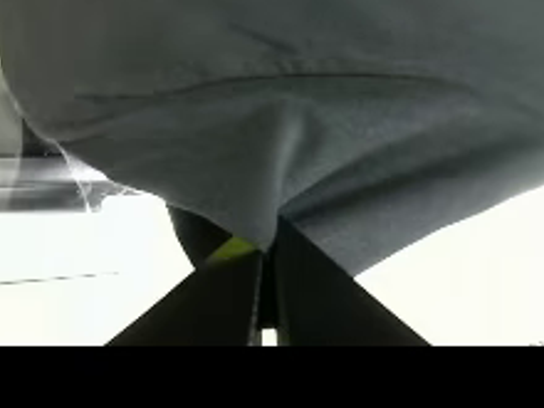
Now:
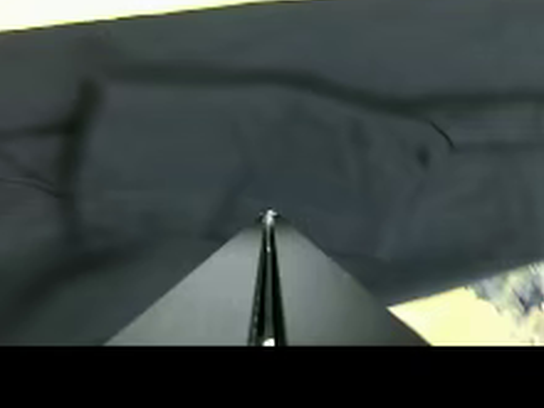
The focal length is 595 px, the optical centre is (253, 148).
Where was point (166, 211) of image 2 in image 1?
out of view
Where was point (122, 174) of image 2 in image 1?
out of view
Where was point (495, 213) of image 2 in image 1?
out of view
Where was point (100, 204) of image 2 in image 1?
out of view
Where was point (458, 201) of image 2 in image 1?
out of view
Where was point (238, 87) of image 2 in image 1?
out of view
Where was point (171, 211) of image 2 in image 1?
out of view
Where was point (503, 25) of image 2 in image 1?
out of view
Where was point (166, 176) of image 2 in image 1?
out of view
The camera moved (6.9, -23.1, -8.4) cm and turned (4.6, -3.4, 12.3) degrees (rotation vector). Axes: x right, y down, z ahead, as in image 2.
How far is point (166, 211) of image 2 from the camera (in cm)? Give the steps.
Same point in image 1: out of view, so can't triangulate
Estimated depth ≈ 29.5 cm
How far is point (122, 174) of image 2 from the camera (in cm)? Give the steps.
Same point in image 1: out of view, so can't triangulate
Estimated depth ≈ 28.2 cm
